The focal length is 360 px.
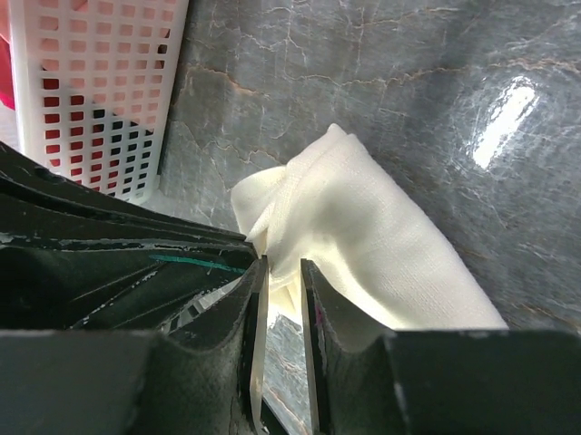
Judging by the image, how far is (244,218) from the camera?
0.520 feet

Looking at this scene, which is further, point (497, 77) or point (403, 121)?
point (403, 121)

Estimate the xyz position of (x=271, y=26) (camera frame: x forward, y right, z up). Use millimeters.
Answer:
(188, -9, 103)

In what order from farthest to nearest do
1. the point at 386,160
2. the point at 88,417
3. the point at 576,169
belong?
the point at 386,160 → the point at 576,169 → the point at 88,417

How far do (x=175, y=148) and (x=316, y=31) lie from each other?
0.16 metres

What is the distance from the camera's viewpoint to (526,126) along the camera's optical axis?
0.11 m

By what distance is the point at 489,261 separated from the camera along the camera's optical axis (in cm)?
12.8

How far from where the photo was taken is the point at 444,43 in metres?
0.13

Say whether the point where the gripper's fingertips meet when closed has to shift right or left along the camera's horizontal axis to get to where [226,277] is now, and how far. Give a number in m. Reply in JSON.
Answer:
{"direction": "left", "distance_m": 0.024}

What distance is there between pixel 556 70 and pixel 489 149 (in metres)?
0.03

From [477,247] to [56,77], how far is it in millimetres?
222

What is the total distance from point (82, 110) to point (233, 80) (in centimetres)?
9.3

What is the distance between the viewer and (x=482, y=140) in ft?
0.40

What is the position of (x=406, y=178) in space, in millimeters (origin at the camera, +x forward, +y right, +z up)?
(147, 49, 17)

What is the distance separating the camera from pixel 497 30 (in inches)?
4.51

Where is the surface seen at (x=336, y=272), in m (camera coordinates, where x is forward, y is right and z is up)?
(0.146, 0.020, -0.022)

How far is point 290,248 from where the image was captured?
0.472ft

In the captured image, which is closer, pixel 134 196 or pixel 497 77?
pixel 497 77

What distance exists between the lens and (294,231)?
139 millimetres

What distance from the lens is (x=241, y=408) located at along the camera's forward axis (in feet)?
0.29

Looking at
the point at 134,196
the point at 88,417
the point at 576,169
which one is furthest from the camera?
the point at 134,196

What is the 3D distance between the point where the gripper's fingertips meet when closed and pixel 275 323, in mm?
93

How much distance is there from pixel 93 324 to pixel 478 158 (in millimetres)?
151

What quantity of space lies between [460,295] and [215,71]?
0.646 ft

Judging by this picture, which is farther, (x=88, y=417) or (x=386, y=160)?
(x=386, y=160)

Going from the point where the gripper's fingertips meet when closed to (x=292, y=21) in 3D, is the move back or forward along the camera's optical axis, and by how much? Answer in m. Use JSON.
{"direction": "forward", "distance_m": 0.028}

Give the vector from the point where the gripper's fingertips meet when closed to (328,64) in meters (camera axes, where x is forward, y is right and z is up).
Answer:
(0.017, 0.020, 0.093)
